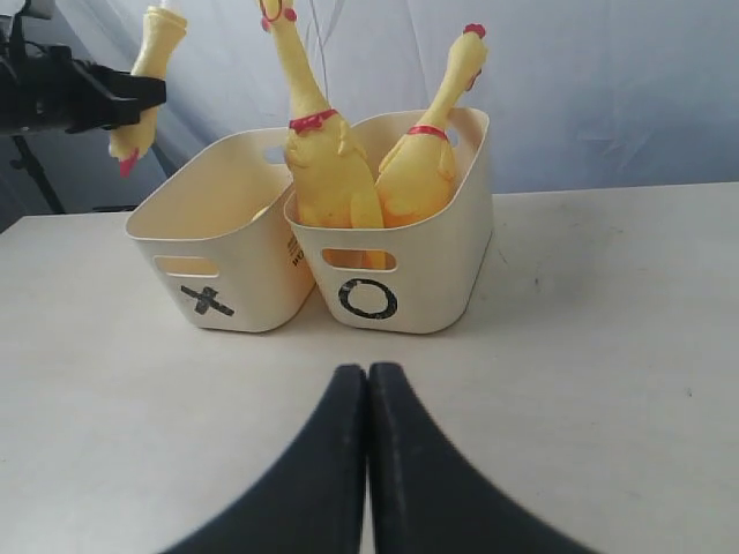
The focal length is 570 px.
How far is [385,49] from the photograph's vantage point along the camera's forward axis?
0.82 m

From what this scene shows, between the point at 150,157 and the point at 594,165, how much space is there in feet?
3.21

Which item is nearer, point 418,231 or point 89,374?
point 418,231

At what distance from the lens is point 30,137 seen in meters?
1.28

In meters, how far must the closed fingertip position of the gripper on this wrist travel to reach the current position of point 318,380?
0.45

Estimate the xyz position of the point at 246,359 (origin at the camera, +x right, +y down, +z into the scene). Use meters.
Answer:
(-0.131, 0.114, 0.610)

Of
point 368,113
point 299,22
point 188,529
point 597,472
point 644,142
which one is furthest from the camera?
point 368,113

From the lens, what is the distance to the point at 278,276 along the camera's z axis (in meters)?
0.61

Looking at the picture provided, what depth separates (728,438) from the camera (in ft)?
1.36

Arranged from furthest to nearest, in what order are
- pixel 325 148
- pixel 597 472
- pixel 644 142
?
pixel 644 142, pixel 325 148, pixel 597 472

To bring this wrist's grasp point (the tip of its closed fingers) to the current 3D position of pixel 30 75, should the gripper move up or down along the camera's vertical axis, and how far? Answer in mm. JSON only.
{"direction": "up", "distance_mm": 163}

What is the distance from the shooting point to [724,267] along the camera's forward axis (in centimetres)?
54.9

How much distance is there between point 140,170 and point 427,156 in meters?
0.98

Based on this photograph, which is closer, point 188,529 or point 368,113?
point 188,529

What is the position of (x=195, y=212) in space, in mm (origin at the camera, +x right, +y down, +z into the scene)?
(-217, -51, 714)

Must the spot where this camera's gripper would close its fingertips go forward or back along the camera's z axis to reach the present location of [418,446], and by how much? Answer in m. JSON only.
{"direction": "back", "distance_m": 0.037}

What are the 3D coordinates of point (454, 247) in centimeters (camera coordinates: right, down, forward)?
(8.0, -0.5, 52.7)

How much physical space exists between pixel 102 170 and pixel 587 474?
1314 millimetres

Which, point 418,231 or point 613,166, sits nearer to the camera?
point 418,231

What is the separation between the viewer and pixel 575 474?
0.42 m

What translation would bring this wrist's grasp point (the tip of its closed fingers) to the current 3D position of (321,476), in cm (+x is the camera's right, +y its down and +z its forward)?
(-0.6, -0.2, -4.4)

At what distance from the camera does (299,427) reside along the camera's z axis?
520mm

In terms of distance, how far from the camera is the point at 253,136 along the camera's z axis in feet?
2.50

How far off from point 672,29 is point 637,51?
0.140ft

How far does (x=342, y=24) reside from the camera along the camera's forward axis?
0.82m

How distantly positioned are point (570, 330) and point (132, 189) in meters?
1.20

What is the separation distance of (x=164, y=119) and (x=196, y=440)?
859 millimetres
